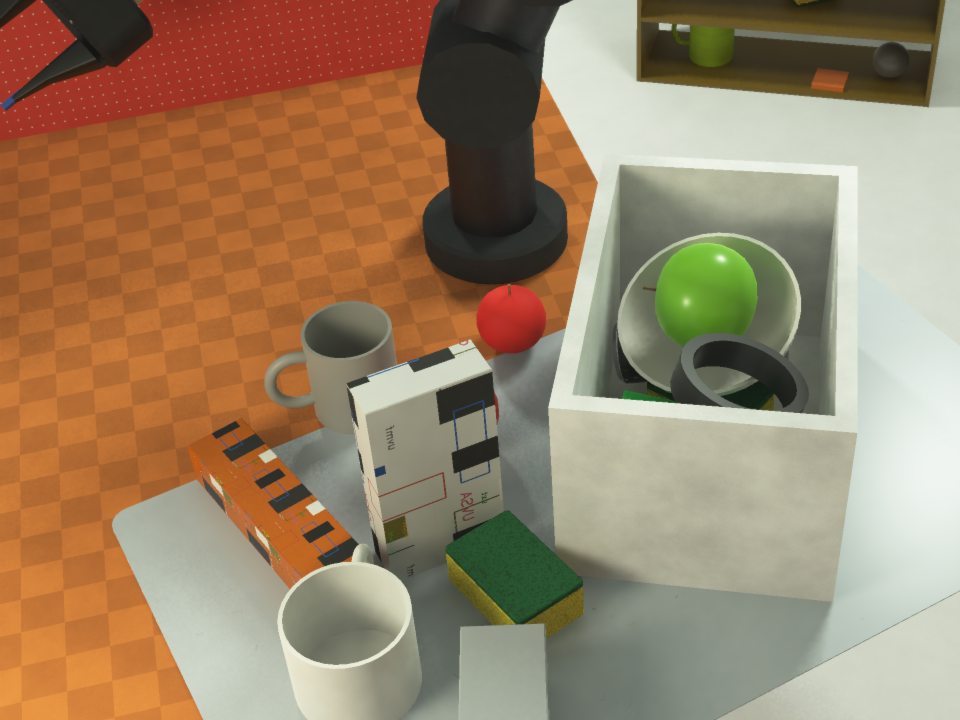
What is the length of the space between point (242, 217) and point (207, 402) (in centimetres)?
26.6

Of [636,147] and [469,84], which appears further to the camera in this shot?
[636,147]

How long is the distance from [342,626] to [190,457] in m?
0.209

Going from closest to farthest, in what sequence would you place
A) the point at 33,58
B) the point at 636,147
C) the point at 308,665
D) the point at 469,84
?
the point at 308,665 → the point at 469,84 → the point at 33,58 → the point at 636,147

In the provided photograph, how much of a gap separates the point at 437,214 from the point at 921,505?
520mm

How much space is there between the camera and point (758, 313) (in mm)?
1143

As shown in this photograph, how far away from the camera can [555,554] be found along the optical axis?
1060 millimetres

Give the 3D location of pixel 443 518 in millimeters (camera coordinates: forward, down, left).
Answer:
(1077, 116, 27)

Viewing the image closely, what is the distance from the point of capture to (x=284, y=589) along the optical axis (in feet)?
3.612

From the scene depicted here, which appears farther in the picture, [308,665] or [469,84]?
[469,84]

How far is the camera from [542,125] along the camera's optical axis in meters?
1.548

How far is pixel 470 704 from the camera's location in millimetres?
938

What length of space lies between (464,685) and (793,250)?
1.571 feet

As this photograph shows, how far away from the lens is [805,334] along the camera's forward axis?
1268mm

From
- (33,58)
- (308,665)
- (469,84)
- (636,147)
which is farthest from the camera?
(636,147)

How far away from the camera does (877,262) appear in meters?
2.405

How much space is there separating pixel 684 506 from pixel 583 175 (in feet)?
1.766

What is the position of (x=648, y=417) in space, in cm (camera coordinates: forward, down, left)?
(97.1, 3.8, -11.1)

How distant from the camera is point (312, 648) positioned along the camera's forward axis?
105.0 cm

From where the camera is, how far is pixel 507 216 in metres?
1.338

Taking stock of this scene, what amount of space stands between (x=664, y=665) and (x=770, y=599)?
0.319ft

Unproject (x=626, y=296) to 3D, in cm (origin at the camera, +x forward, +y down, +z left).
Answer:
(114.9, -4.9, -11.4)

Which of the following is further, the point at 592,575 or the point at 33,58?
the point at 33,58
